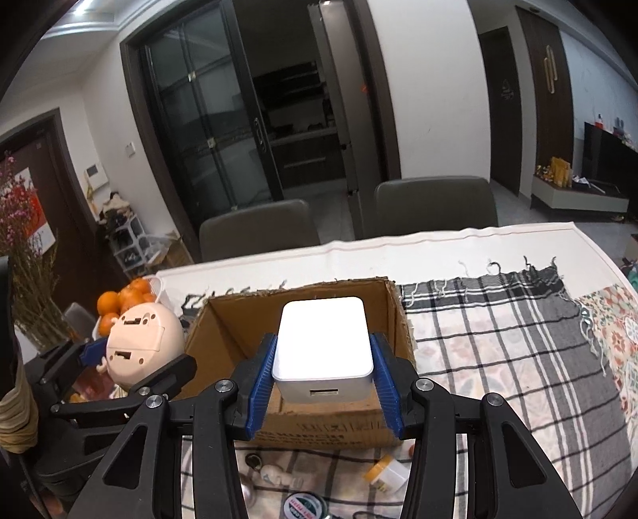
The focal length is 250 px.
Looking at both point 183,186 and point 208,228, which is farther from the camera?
point 183,186

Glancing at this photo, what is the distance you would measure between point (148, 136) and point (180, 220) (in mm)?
683

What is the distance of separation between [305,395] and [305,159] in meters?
3.365

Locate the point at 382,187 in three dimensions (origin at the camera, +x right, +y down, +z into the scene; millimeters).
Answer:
(159, -232, 613)

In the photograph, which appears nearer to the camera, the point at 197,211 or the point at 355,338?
the point at 355,338

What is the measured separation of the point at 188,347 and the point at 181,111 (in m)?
1.632

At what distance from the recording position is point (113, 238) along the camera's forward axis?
133.4cm

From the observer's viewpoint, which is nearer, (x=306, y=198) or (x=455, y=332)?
(x=455, y=332)

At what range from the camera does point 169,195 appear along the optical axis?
56.46 inches

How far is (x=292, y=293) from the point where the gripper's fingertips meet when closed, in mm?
151

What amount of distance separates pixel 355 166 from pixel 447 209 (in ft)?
3.384

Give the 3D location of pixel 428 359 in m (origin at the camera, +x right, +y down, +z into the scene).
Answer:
(0.154, 0.123, 0.322)

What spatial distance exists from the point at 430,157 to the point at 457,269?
1.014 meters

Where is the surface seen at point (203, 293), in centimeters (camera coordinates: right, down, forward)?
(-30.4, 4.6, 57.4)

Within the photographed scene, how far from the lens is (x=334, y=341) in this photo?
111 millimetres

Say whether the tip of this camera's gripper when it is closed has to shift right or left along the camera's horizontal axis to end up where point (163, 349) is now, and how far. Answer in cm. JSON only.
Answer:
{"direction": "left", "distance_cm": 9.9}

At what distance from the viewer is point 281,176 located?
3205 mm

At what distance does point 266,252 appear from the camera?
0.665 m

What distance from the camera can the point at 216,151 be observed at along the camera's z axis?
1.323 meters

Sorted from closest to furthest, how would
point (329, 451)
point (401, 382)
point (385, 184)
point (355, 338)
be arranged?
point (401, 382), point (355, 338), point (329, 451), point (385, 184)

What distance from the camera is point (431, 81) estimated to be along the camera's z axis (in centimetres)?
88.8

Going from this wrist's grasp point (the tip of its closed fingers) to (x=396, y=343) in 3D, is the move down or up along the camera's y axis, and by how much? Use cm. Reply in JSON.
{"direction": "down", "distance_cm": 3.7}

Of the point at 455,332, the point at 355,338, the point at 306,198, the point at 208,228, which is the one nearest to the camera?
the point at 355,338

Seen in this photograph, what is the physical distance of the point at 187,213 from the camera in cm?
161.1

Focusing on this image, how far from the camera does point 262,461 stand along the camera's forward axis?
247mm

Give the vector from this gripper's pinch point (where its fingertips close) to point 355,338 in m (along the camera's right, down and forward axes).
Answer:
(0.014, -0.007, -0.018)

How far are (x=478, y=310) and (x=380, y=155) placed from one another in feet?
4.198
